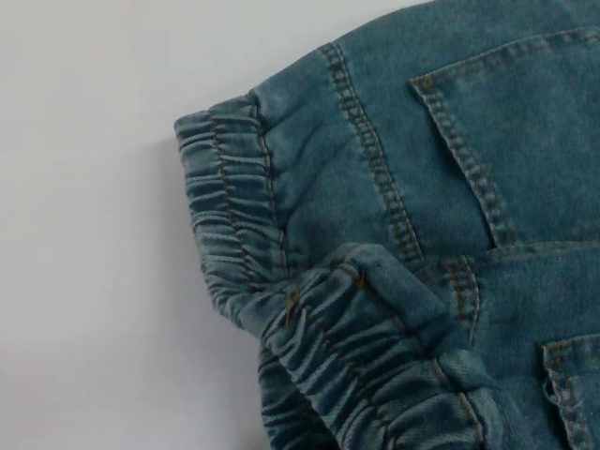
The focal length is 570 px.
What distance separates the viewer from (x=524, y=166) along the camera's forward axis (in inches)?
10.48

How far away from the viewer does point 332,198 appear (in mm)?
258

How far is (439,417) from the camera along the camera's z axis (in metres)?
0.194

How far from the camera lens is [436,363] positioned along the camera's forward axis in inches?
7.93

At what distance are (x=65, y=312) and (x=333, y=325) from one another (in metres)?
0.121

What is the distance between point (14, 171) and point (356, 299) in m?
0.181

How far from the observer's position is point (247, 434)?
23.1cm

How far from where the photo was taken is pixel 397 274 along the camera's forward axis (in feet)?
0.698

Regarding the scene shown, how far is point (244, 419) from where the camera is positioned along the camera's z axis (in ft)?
0.765

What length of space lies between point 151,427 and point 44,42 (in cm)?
21.3

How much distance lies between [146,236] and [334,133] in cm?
10.1

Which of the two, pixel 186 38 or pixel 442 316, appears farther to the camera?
pixel 186 38

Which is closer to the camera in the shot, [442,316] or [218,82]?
[442,316]

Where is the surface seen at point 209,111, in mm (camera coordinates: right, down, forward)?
(-40, -55, 271)

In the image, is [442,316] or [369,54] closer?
[442,316]

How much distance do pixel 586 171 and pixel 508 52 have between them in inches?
2.85

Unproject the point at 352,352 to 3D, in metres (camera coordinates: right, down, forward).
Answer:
(0.021, 0.045, 0.207)

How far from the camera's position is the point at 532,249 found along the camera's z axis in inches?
9.75

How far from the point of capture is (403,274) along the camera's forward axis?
214 mm

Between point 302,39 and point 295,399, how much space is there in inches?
7.44

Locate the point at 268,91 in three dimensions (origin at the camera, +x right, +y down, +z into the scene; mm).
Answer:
(-12, -66, 275)
